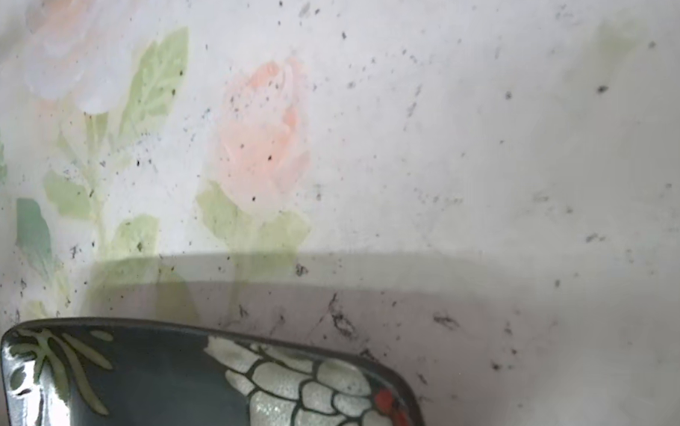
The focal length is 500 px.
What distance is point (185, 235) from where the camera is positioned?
197mm

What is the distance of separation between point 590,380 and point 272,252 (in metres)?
0.10

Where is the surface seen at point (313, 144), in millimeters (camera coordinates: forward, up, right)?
(169, 19, -10)

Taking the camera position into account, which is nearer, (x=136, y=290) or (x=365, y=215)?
(x=365, y=215)

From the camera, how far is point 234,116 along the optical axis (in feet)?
0.61

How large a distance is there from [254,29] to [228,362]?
0.355 ft

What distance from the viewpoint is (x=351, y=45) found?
0.16 metres

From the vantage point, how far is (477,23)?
0.14 m

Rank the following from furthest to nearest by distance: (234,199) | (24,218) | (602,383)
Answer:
(24,218), (234,199), (602,383)

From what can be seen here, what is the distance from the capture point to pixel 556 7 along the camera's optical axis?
13.6 centimetres

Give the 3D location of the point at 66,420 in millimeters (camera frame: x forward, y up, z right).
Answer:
(191, -82, -116)

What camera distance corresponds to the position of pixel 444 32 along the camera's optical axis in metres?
0.15

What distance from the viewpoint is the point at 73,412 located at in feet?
0.62

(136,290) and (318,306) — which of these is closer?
(318,306)

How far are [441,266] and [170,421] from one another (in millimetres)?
104

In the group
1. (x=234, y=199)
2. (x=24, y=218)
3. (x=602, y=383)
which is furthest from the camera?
(x=24, y=218)

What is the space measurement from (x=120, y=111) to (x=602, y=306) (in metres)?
0.20

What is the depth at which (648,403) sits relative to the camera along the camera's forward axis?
0.12 meters

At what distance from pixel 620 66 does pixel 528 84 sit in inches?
0.75

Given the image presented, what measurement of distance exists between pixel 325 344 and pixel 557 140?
85 mm

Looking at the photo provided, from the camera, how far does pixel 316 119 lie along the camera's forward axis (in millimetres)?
169

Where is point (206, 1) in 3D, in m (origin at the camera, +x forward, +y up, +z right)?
(0.197, 0.072, -0.052)

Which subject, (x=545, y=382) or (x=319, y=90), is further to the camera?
(x=319, y=90)
